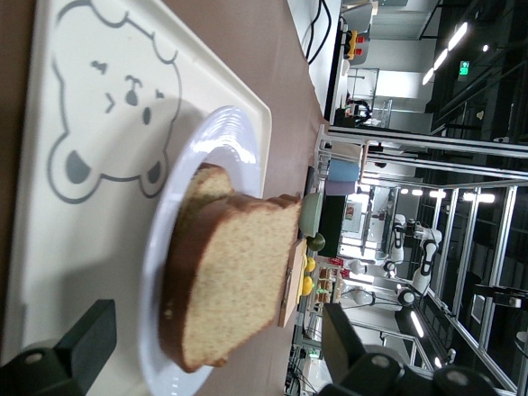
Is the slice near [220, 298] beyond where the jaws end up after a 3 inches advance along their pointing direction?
nope

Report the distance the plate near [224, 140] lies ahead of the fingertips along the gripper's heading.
0.114 meters more.

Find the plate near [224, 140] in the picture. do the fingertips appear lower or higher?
In the picture, the fingertips appear lower than the plate near [224, 140].

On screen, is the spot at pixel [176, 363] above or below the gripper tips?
The spot at pixel [176, 363] appears below the gripper tips in the picture.

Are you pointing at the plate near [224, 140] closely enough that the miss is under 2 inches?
nope

